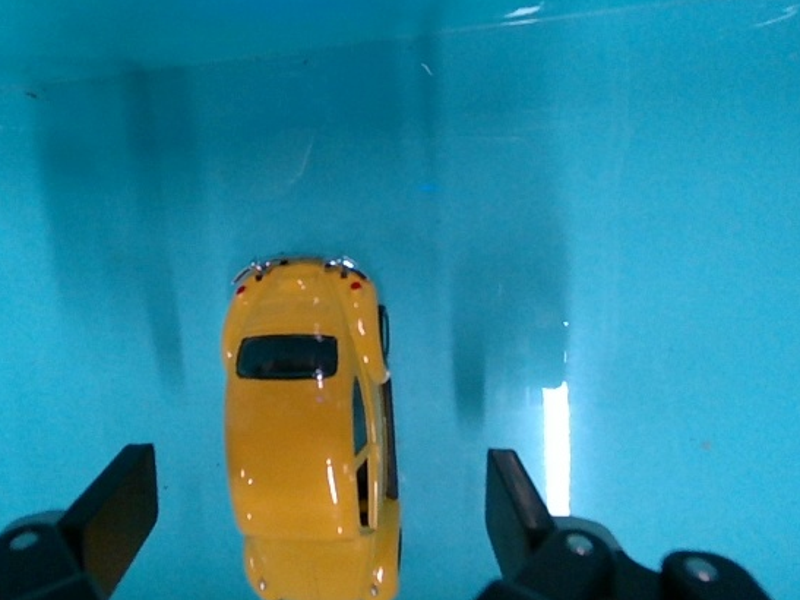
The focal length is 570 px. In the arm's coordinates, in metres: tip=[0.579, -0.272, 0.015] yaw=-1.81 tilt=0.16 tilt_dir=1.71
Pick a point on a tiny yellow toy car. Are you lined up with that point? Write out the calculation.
Tiny yellow toy car: at (312, 476)
Spot straight below the gripper: (326, 461)
Gap right in the image: about 0.001 m
Gap up in the image: about 0.008 m (as if seen from straight overhead; perspective puts the point's pixel below the landing spot)
Image right, in the arm's axes = (cos(yaw), sin(yaw)) = (cos(-1.81), sin(-1.81)) = (-0.237, -0.972)
Image up, in the arm's axes = (-sin(yaw), cos(yaw)) = (0.972, -0.237)
Move = gap right * image right + gap up * image up = 0.001 * (-0.237, -0.972) + 0.008 * (0.972, -0.237) = (0.008, -0.003) m
Target = tip + move = (0.579, -0.272) + (0.008, -0.003) = (0.587, -0.275) m
Length of the move = sqrt(0.008^2 + (-0.003)^2) = 0.009 m
Lined up (within 0.02 m)? 0.009 < 0.02, so yes
